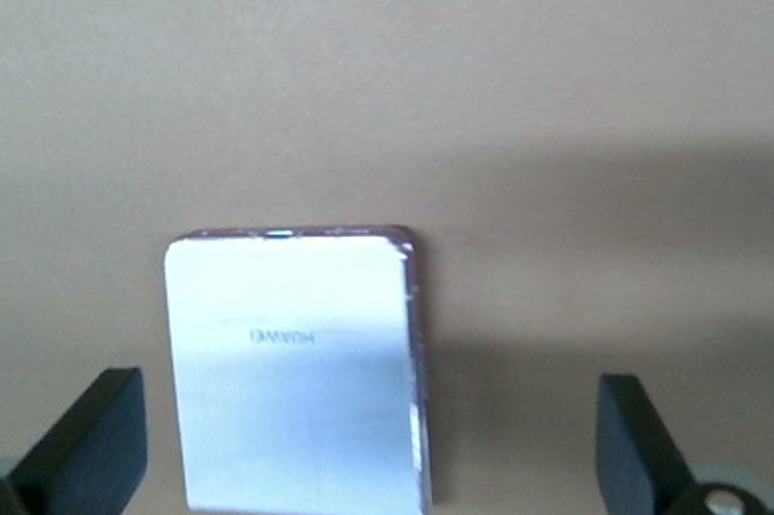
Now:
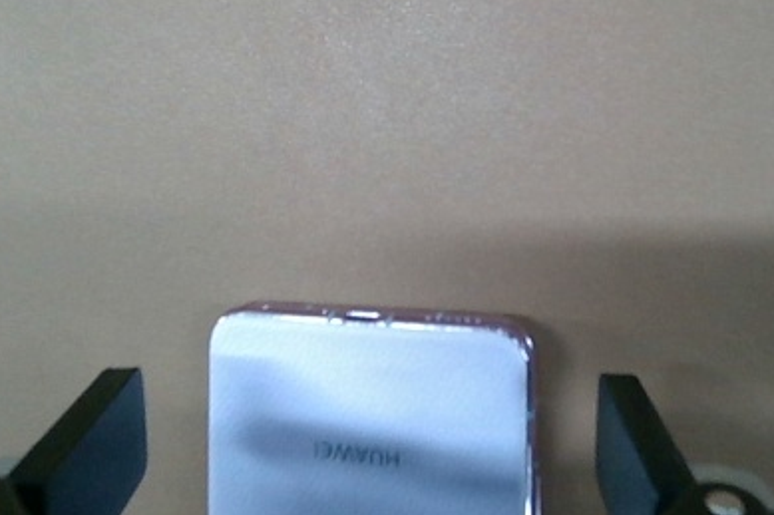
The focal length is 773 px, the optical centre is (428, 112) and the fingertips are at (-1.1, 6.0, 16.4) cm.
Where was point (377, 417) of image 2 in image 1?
[294, 309]
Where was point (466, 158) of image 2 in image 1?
[355, 106]
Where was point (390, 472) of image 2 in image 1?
[309, 348]
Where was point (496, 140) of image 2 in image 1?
[377, 91]
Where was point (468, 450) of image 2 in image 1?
[364, 326]
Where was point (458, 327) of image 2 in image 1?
[351, 237]
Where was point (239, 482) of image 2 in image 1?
[196, 366]
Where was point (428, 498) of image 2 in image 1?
[339, 364]
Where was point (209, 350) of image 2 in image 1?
[164, 269]
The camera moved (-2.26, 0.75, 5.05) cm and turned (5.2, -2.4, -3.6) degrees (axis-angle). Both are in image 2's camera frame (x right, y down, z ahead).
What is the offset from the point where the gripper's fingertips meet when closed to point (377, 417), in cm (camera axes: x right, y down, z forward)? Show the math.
In image 1: (294, 309)
Lens distortion: small
With the camera's turn undone = (294, 309) rotated by (-5.2, 2.4, 3.6) degrees = (309, 376)
Shift in x = 309 - 377 = -68 px
Pixels from centre = 309 - 428 = -119 px
Depth = (focal length * move right - pixels from centre * move ahead) / shift = (773 * (-2.26) - (-119) * 5.05) / (-68) = (-1746.98 - (-600.95)) / (-68) = -1146.03 / (-68) = 16.9 cm
Right of the camera = (x - centre x) * depth / focal length = (377 - 428) * 16.9 / 773 = -1.1 cm
Down from the camera = (y - centre y) * depth / focal length = (417 - 112) * 16.9 / 773 = 6.7 cm
From the fingertips = (right, down, depth) - fingertips = (-1.1, 6.7, 16.9) - (-1.1, 6.0, 16.4) = (0.0, 0.7, 0.5) cm
If I closed now, would that point be between the fingertips? yes
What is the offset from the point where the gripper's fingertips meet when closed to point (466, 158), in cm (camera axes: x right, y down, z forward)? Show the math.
In image 1: (355, 106)
Lens distortion: small
With the camera's turn undone = (355, 106) rotated by (-5.2, 2.4, 3.6) degrees = (386, 173)
Shift in x = 386 - 466 = -80 px
Pixels from centre = 386 - 428 = -42 px
Depth = (focal length * move right - pixels from centre * move ahead) / shift = (773 * (-2.26) - (-42) * 5.05) / (-80) = (-1746.98 - (-212.1)) / (-80) = -1534.88 / (-80) = 19.2 cm
Right of the camera = (x - centre x) * depth / focal length = (466 - 428) * 19.2 / 773 = 0.9 cm
Down from the camera = (y - centre y) * depth / focal length = (158 - 112) * 19.2 / 773 = 1.1 cm
From the fingertips = (right, down, depth) - fingertips = (0.9, 1.1, 19.2) - (-1.1, 6.0, 16.4) = (2.0, -4.9, 2.8) cm
If I closed now, would that point be between the fingertips? no
